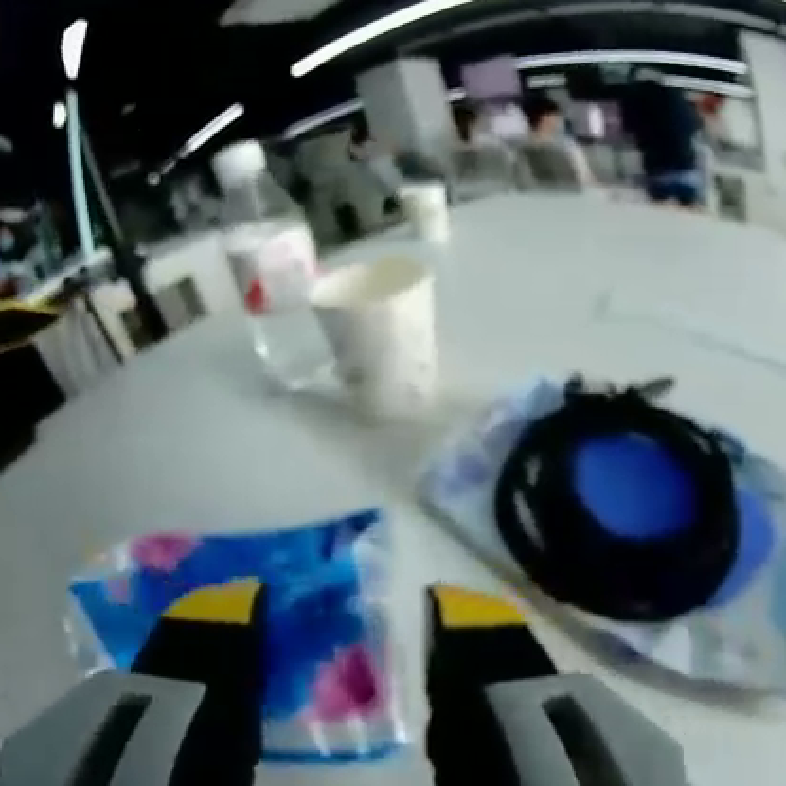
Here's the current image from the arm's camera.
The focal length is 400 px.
Prompt: What gripper opening do I need for the paper cup seen at [372, 307]? Use m. Format: JSON
Response: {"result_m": 0.055}

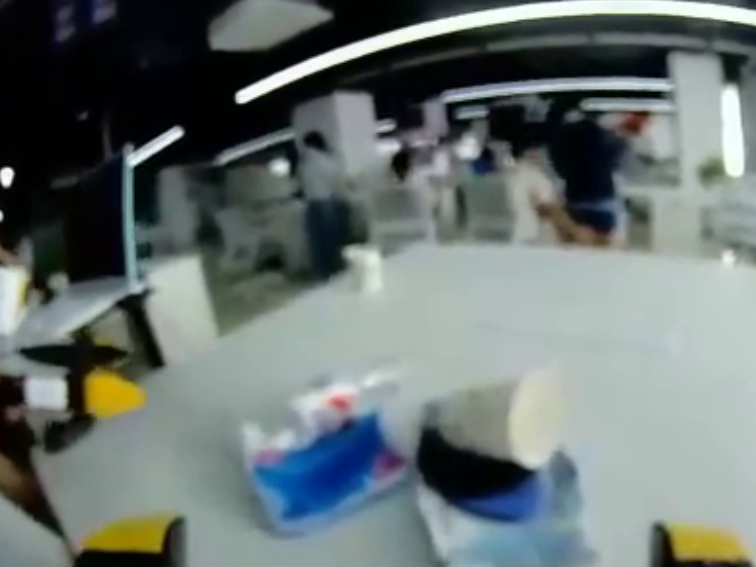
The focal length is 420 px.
Prompt: What gripper opening do I need for the cup seen at [511, 421]? Use m. Format: JSON
Response: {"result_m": 0.059}

